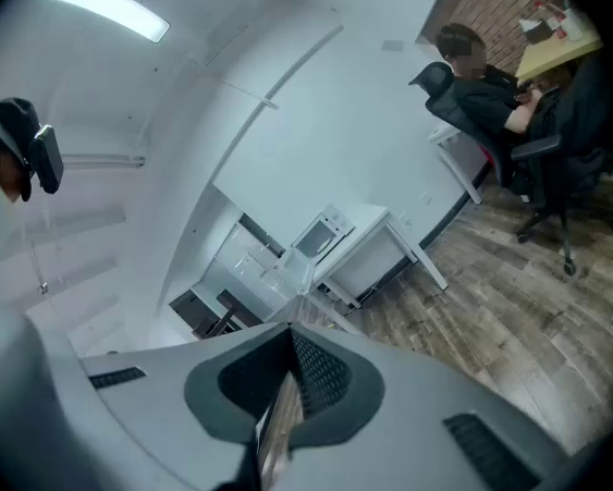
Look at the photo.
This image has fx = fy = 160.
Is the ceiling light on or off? The ceiling light is on.
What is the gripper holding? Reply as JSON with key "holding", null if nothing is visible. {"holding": null}
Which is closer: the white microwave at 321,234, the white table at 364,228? the white table
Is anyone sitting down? Yes, one person is.
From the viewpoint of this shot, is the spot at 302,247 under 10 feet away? yep
